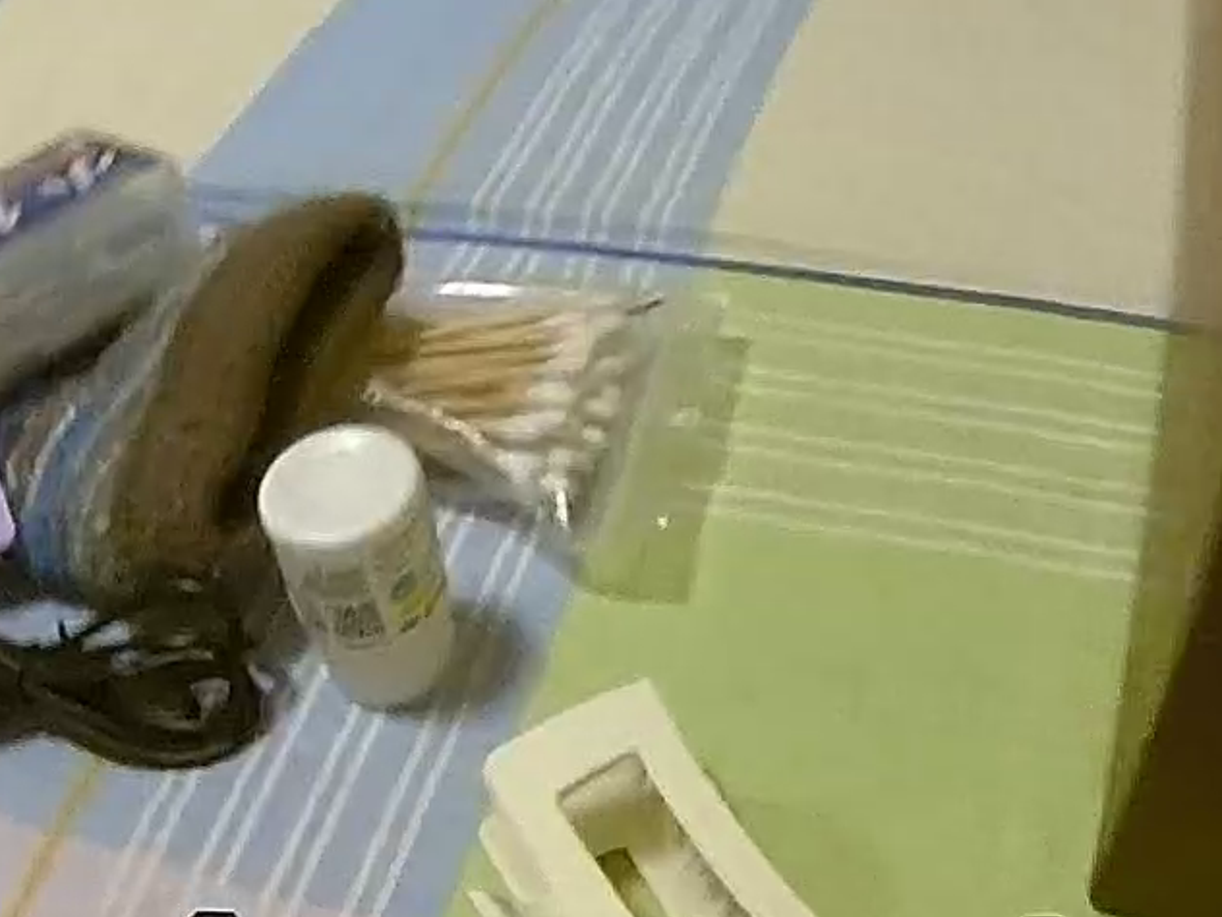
- Width across the white bottle at pixel (343, 505), please. Reply in plain English.
- The white bottle at pixel (343, 505) measures 2.6 cm across.
- The white bottle at pixel (343, 505), length end to end? Reply in plain English.
- The estimated length of the white bottle at pixel (343, 505) is 5.1 cm.
